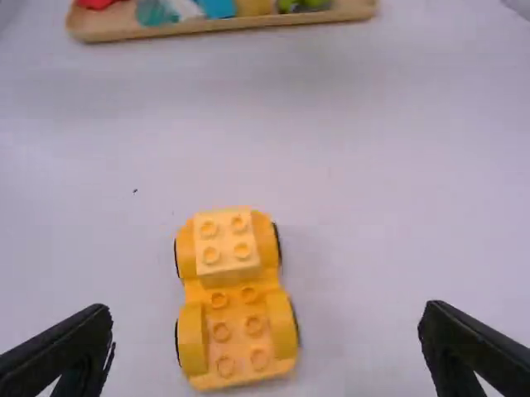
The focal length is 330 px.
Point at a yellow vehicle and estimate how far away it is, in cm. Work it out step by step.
Position in the image: (236, 323)
Opposite edges: (183, 305), (283, 287)
Span in the image = √((283 - 183)² + (305 - 287)²) = 102 px
Actual span ≈ 5.3 cm
Depth = focal length · actual span / span in the image = 330 · 5.3 / 102 = 17.1 cm
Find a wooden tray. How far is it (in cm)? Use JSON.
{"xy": [208, 27], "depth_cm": 37.4}
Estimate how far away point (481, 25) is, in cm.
39.7
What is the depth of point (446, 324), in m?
0.081
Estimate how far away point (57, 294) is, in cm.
19.6
